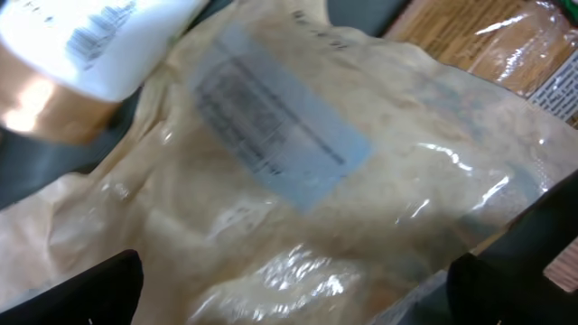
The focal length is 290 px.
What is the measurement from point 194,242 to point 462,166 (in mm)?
92

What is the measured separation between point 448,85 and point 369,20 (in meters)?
0.06

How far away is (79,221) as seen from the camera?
0.14m

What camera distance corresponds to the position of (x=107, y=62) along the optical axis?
0.362 ft

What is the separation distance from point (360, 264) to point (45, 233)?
156mm

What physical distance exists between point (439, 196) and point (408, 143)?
0.053 feet

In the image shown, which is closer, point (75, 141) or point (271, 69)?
point (271, 69)

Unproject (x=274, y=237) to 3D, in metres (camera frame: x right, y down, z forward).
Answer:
(-0.005, 0.025, 0.098)

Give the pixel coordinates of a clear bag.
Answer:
[298,181]

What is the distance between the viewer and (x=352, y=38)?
10.4cm

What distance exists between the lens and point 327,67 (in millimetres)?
92

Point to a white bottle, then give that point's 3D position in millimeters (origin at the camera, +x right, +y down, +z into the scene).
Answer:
(100, 41), at (-70, -45, 107)

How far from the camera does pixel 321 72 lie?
0.09 m

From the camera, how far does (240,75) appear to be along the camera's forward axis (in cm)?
10.2

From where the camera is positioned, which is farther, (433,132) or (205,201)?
(205,201)

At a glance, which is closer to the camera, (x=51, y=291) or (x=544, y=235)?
(x=51, y=291)

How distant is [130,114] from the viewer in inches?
5.38

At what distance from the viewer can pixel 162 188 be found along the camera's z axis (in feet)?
0.39

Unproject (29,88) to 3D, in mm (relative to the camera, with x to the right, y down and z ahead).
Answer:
(-94, -27, 105)
